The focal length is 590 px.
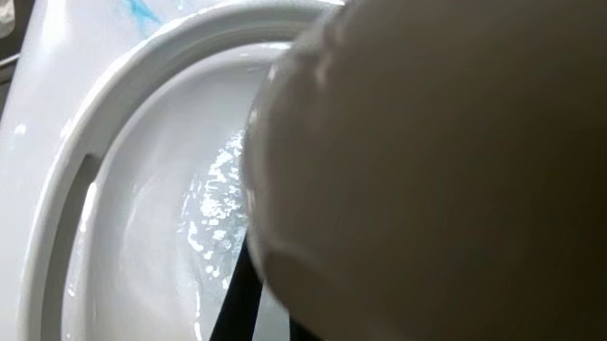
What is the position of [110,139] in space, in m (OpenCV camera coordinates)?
(-0.143, -0.023, 0.433)

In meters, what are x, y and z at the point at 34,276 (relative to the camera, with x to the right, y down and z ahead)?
(-0.172, 0.067, 0.367)

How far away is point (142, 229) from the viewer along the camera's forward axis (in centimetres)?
48.9

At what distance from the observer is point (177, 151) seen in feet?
1.618

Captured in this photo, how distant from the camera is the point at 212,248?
527mm

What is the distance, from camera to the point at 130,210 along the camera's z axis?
0.478m

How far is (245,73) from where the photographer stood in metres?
0.469

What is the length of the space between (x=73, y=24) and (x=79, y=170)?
0.319 ft

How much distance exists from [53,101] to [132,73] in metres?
0.053

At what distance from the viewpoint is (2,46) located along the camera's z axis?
511 mm

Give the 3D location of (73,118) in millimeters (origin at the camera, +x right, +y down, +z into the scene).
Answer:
(-147, -33, 377)

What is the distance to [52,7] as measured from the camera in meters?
0.384

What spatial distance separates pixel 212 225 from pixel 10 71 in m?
0.221

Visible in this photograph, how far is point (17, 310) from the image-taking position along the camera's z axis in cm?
36.0

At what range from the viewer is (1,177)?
370 mm

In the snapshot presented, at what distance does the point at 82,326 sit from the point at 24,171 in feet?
0.418
